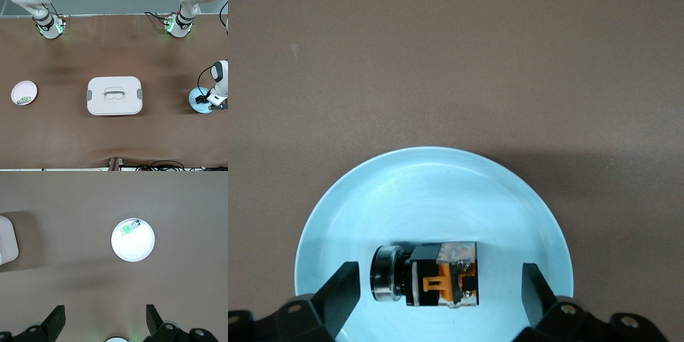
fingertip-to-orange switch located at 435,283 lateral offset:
0.4 centimetres left.
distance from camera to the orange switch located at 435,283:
16.6 centimetres.
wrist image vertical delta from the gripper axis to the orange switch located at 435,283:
0.4 centimetres down.
